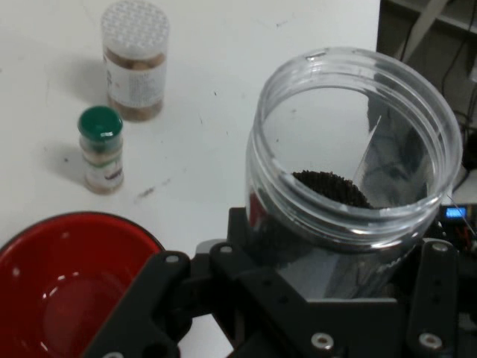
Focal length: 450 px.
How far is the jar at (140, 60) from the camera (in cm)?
42.8
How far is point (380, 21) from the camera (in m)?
1.541
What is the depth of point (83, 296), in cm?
40.5
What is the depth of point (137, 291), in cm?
12.1
